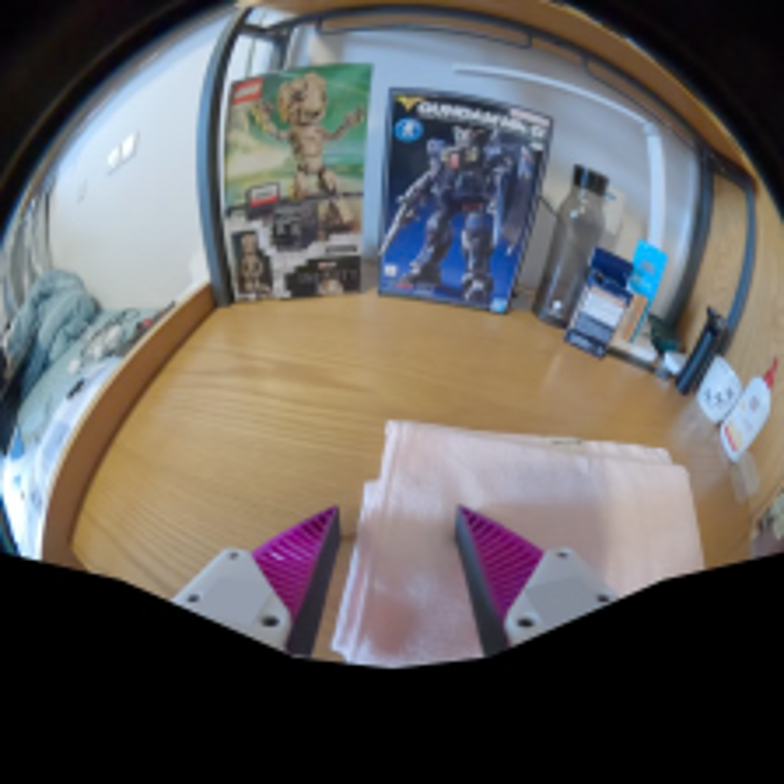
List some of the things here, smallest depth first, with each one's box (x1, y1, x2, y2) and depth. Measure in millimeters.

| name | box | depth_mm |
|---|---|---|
| pink folded cloth | [332, 424, 704, 668] | 196 |
| blue Gundam model box | [378, 88, 553, 312] | 287 |
| gray transparent bottle | [532, 164, 609, 326] | 315 |
| dark blue small box | [564, 248, 634, 357] | 316 |

